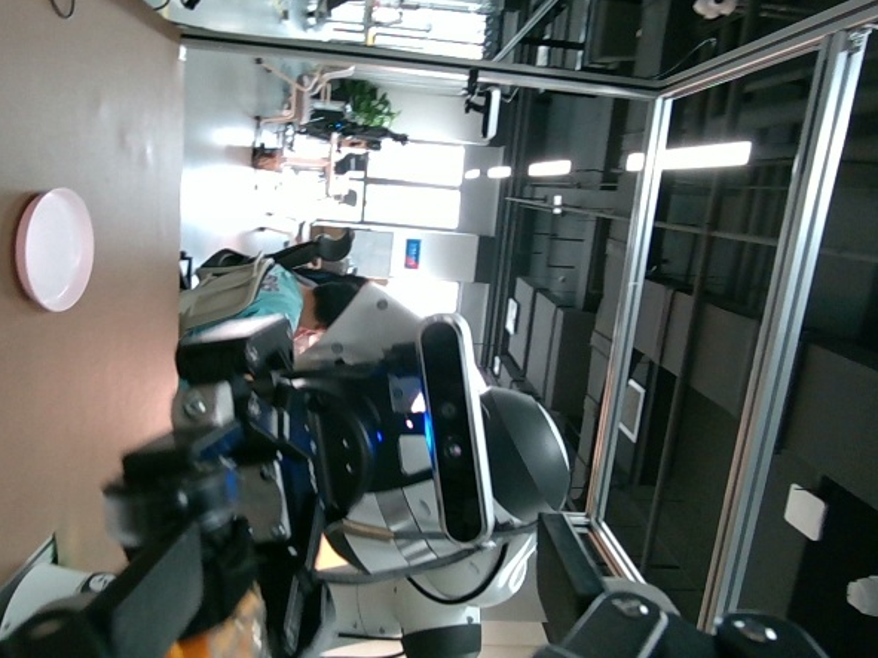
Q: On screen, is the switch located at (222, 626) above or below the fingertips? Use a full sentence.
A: The switch located at (222, 626) appears below the fingertips in the 2D image.
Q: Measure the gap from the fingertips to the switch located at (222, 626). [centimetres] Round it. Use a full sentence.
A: The gap from the gripper tips to the switch located at (222, 626) is around 6 cm.
